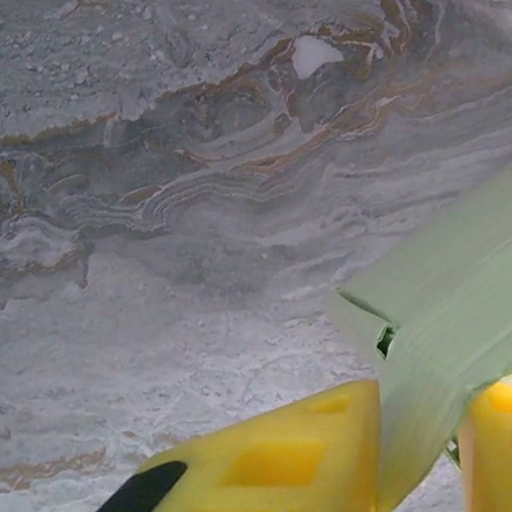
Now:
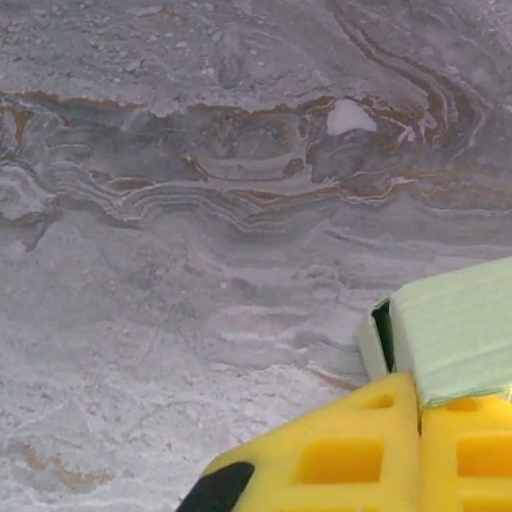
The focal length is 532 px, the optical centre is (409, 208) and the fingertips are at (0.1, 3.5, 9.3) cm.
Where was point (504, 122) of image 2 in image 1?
[463, 5]
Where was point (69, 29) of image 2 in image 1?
out of view
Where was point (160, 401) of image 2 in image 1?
[255, 366]
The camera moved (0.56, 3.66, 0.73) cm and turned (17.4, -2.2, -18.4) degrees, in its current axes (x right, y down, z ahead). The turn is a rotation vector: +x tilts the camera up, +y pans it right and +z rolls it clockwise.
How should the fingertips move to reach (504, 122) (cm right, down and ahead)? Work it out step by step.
Same point in image 1: (463, 5)
Lens distortion: small
With the camera's turn undone = (463, 5) rotated by (-17.4, 2.2, 18.4) degrees = (513, 201)
Shift in y = 201 - 122 = 79 px
Pixels from centre = 201 - 208 = -7 px
Depth = (focal length * move down - pixels from centre * move ahead) / shift = (532 * 3.66 - (-7) * 0.73) / 79 = (1947.12 - (-5.11)) / 79 = 1952.23 / 79 = 24.7 cm
Right of the camera = (x - centre x) * depth / focal length = (504 - 409) * 24.7 / 532 = 4.4 cm
Down from the camera = (y - centre y) * depth / focal length = (122 - 208) * 24.7 / 532 = -4.0 cm
From the fingertips = (right, down, depth) - fingertips = (4.4, -4.0, 24.7) - (0.1, 3.5, 9.3) = (4.3, -7.5, 15.4) cm
Would closing now pinch that exact spot? no
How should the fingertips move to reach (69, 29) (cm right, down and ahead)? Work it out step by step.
Same point in image 1: out of view, so can't triangulate
Depth: about 23.2 cm
Right of the camera: about -15.0 cm
Down from the camera: about -8.0 cm
From the fingertips = (right, down, depth) - fingertips = (-15.0, -8.0, 23.2) - (0.1, 3.5, 9.3) = (-15.1, -11.5, 13.9) cm
Would closing now pinch that exact spot? no
